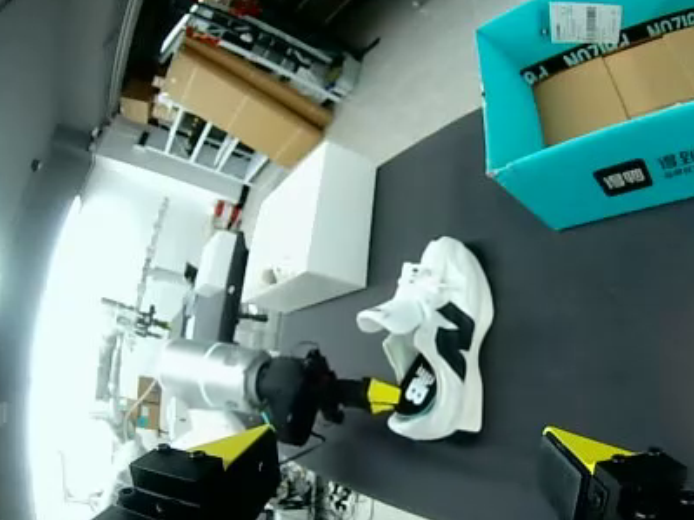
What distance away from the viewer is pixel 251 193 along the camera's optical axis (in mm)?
5070

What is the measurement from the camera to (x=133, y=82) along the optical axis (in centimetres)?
392.7

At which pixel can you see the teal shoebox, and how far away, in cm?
[653,174], 26.5 cm

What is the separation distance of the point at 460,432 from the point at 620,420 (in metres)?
0.229

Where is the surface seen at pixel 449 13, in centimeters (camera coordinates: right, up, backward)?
(70.8, 202.7, -240.7)

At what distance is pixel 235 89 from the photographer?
3153 millimetres

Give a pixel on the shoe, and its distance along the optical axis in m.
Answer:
(435, 331), 0.440 m

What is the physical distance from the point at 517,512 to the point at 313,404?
11.75 inches

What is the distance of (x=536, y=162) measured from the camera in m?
0.308

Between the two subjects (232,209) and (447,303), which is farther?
(232,209)

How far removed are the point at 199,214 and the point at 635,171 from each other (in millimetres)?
5289

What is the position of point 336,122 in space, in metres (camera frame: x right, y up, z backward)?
(-0.136, 1.322, -3.386)

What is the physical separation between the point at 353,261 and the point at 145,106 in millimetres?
4799

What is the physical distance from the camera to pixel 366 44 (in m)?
3.550

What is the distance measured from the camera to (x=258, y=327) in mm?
2241

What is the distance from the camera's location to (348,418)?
2.204 feet

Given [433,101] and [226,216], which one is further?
[226,216]

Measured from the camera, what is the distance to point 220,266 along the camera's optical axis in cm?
190.4

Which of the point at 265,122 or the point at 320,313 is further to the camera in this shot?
the point at 265,122
